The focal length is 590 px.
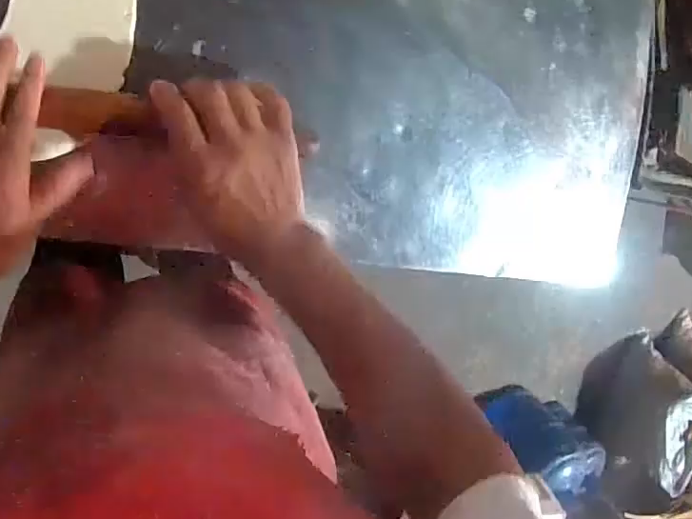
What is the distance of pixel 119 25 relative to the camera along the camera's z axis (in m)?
0.393

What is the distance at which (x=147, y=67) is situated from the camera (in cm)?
41.8

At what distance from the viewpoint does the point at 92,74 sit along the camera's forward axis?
0.396 meters

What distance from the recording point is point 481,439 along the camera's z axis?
412 millimetres

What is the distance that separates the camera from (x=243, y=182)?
1.310 feet

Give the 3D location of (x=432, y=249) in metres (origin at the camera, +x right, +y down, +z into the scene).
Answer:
(0.085, -0.009, 0.571)

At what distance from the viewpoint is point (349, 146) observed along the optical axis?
1.660ft

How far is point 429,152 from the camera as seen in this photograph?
53.4cm

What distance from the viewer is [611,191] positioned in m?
0.635

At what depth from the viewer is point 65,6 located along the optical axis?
1.224 feet
